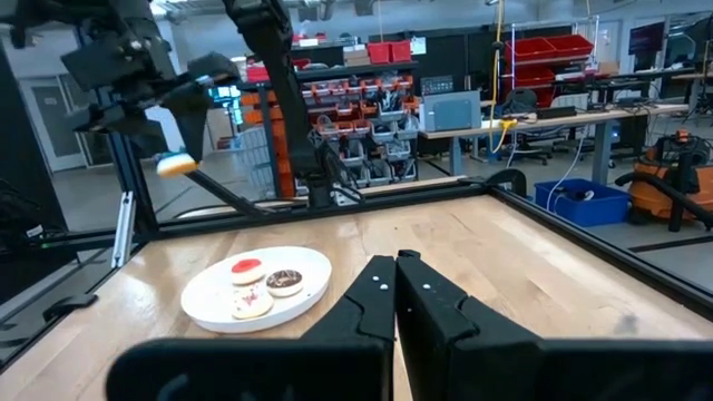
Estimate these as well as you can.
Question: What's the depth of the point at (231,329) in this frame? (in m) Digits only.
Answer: 0.39

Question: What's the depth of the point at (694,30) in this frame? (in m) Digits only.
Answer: 3.50

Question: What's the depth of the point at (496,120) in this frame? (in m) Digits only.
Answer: 2.20

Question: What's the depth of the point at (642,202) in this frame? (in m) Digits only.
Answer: 2.06

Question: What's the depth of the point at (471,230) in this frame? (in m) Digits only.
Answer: 0.60

